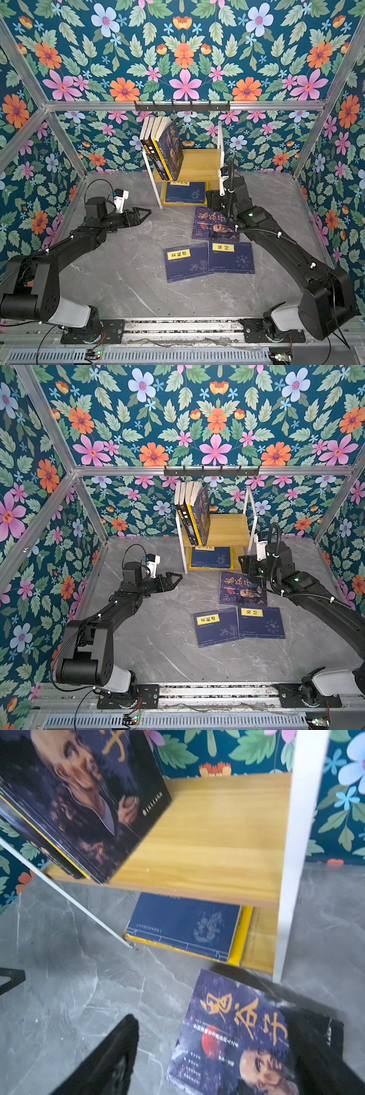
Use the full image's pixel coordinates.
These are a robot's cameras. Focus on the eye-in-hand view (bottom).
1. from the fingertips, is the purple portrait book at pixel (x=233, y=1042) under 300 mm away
yes
